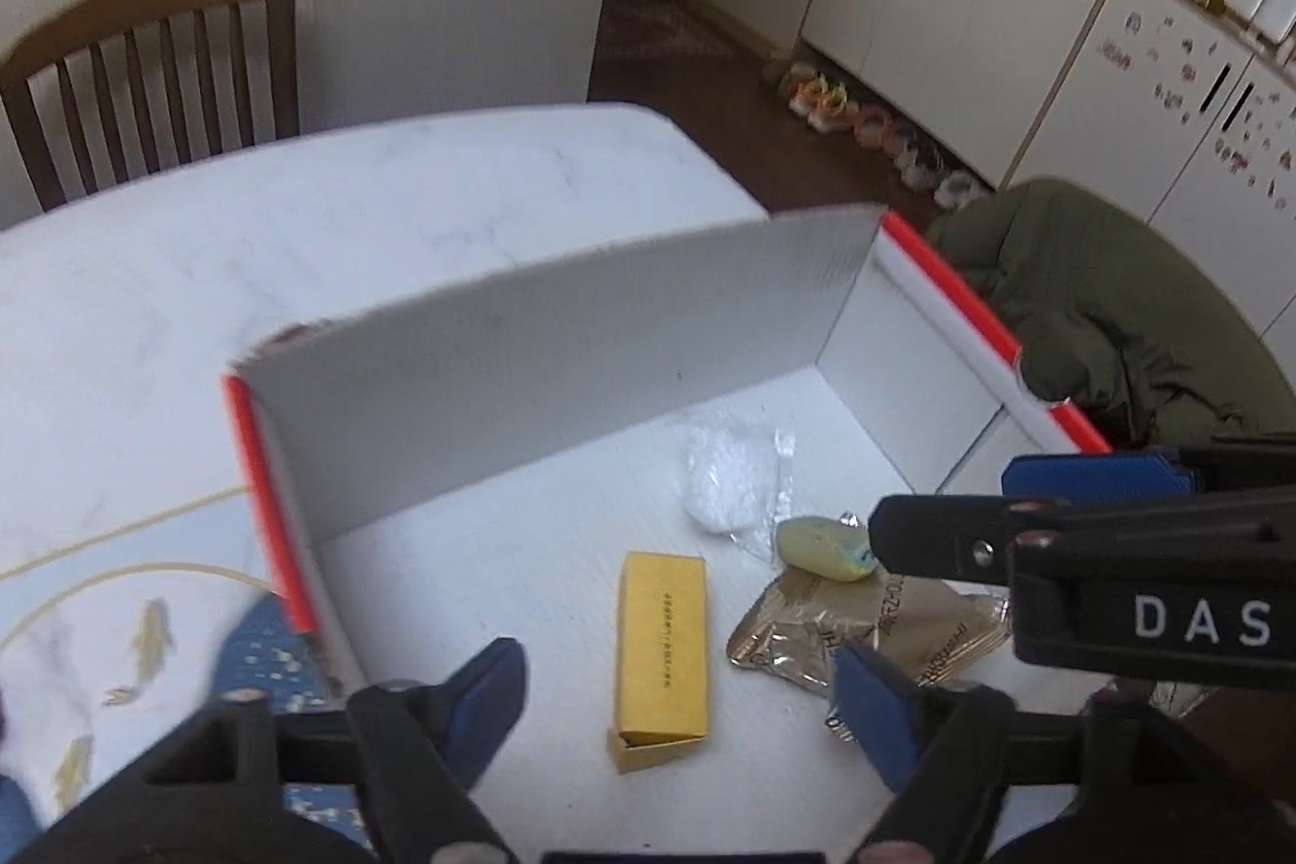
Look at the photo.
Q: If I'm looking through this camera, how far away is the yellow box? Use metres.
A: About 0.247 m.
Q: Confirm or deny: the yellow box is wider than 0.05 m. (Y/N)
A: N.
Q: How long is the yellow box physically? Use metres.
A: About 0.071 m.
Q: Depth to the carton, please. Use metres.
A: About 0.274 m.
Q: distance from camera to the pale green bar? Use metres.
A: About 0.288 m.
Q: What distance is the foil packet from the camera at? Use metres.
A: About 0.252 m.
